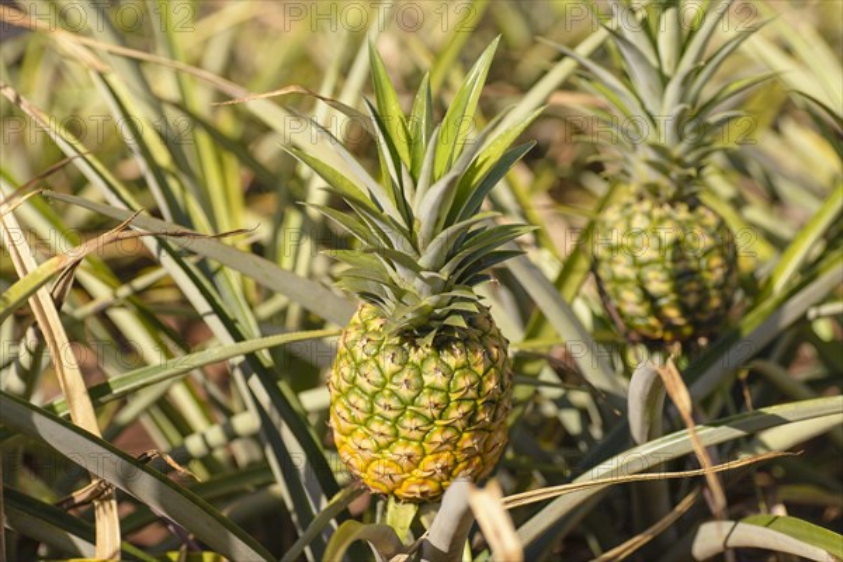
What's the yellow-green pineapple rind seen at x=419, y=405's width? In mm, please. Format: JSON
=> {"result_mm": 118}
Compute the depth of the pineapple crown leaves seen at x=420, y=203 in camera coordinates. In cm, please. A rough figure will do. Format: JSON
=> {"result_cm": 81}
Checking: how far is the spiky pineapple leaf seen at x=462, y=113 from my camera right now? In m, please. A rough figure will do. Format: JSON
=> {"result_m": 0.82}
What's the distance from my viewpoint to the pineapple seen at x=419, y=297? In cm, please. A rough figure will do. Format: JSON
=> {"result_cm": 81}
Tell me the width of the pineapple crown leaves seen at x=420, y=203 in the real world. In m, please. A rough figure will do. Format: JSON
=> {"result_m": 0.16}
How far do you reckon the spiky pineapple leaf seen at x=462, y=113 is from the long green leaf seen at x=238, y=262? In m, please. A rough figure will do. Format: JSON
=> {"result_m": 0.20}
